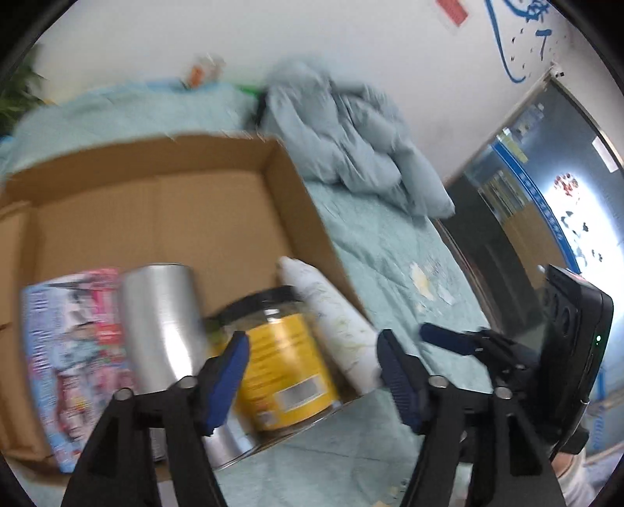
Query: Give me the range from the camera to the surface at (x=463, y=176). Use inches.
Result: about 86.6 inches
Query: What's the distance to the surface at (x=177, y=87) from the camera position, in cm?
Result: about 50.2 centimetres
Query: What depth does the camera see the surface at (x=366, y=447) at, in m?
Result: about 0.261 metres
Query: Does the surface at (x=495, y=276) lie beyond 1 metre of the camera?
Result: yes
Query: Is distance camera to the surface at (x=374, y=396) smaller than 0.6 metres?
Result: yes
